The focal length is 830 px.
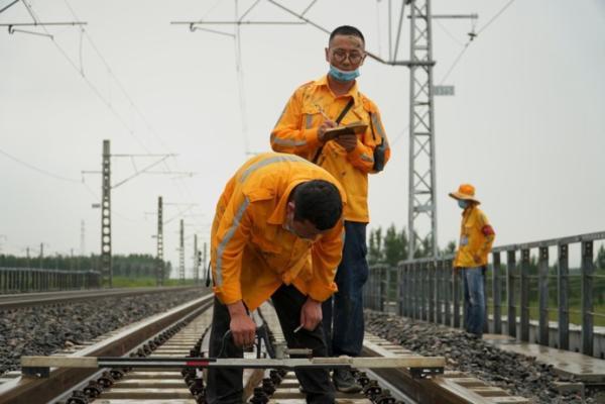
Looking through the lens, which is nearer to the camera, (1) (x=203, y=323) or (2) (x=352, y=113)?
(2) (x=352, y=113)

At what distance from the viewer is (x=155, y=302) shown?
2266cm

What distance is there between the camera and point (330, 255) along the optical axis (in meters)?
4.05

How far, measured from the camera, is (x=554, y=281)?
34.9 feet

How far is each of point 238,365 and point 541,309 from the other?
781 cm

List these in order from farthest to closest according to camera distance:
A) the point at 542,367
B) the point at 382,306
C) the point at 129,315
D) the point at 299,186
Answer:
the point at 382,306 > the point at 129,315 > the point at 542,367 > the point at 299,186

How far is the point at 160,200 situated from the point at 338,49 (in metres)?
65.7

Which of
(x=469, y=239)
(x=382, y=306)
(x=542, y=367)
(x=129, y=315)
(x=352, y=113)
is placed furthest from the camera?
(x=382, y=306)

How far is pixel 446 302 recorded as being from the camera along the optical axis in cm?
1523

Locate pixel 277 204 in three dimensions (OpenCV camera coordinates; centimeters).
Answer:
(-11, 1, 375)

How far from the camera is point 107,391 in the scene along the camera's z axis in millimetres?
5465

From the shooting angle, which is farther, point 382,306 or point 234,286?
point 382,306

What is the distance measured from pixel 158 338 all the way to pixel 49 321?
399 centimetres

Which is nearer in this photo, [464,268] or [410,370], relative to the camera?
[410,370]

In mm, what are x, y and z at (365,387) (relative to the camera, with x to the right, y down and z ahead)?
(421, 1237, 5566)

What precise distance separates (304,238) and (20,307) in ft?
45.7

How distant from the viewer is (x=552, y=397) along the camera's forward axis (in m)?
6.60

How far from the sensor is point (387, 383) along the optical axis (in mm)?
6328

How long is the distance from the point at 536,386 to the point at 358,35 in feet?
12.0

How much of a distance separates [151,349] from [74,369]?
2513 mm

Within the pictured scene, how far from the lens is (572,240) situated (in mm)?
9664

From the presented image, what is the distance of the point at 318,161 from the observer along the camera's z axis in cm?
521

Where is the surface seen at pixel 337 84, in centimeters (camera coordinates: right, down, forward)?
(22, -75, 532)
